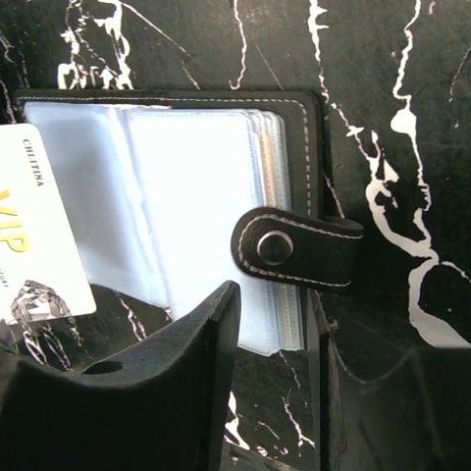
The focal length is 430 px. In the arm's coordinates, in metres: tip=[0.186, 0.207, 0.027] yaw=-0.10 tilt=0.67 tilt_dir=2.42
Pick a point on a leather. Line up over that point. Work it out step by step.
Leather: at (317, 267)
Going straight down, the gripper lands at: (281, 281)
Offset right in the picture ≈ 0.017 m
Offset up in the picture ≈ 0.014 m
Picture right, in the arm's axes = (cos(yaw), sin(yaw)) = (cos(-0.10), sin(-0.10)) = (0.995, -0.100)
Picture up, in the arm's axes = (-sin(yaw), cos(yaw)) = (0.100, 0.995)
Move = offset right × picture right + offset up × picture up = 0.017 × (0.995, -0.100) + 0.014 × (0.100, 0.995) = (0.018, 0.012) m
Target = tip + move = (0.186, 0.207) + (0.018, 0.012) = (0.204, 0.219) m
Distance to move = √(0.018² + 0.012²) = 0.022 m
Lined up before moving (within 0.02 m)? 0.022 ≥ 0.02, so no
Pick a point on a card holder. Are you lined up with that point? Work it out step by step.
Card holder: at (131, 159)
Going straight down, the gripper lands at: (281, 281)
Offset right in the picture ≈ -0.071 m
Offset up in the picture ≈ 0.033 m
Picture right, in the arm's axes = (cos(yaw), sin(yaw)) = (cos(-0.10), sin(-0.10)) = (0.995, -0.100)
Picture up, in the arm's axes = (-sin(yaw), cos(yaw)) = (0.100, 0.995)
Move = offset right × picture right + offset up × picture up = -0.071 × (0.995, -0.100) + 0.033 × (0.100, 0.995) = (-0.067, 0.040) m
Target = tip + move = (0.186, 0.207) + (-0.067, 0.040) = (0.119, 0.247) m
Distance to move = √((-0.067)² + 0.040²) = 0.078 m
Lined up (within 0.02 m)? 0.078 ≥ 0.02, so no
